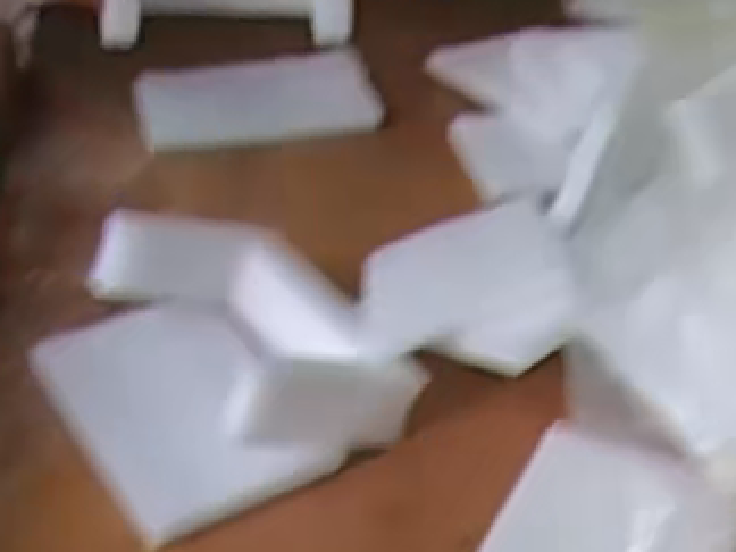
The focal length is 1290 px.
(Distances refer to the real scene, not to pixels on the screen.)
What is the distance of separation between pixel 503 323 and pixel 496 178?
0.872 ft

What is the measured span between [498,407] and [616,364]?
0.347 ft

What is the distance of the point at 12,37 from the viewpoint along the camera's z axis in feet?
3.566

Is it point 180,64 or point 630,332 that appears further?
point 180,64

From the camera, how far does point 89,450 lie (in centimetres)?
69.0

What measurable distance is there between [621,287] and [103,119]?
0.517m

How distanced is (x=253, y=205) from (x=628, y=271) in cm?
34.7

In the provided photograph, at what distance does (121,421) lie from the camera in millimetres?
697

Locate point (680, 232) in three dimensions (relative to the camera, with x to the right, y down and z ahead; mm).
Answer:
(153, -21, 632)

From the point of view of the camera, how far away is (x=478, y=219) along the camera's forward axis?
0.758 meters

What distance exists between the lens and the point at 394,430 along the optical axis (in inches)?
27.03

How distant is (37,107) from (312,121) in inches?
8.91

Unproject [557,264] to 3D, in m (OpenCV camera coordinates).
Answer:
(0.098, -0.006, 0.664)

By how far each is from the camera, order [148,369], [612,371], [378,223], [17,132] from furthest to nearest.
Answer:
[17,132] > [378,223] > [148,369] > [612,371]

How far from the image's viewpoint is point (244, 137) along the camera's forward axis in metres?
0.971

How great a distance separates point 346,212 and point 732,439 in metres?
0.420

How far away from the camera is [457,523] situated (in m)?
0.647

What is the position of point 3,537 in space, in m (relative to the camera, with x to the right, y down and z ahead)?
(-0.182, 0.131, 0.647)

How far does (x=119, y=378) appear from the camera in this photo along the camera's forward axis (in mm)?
722

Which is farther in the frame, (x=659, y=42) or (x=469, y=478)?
(x=659, y=42)

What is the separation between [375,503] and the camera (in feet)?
2.166

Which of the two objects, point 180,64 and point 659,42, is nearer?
point 659,42

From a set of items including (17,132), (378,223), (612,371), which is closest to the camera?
(612,371)
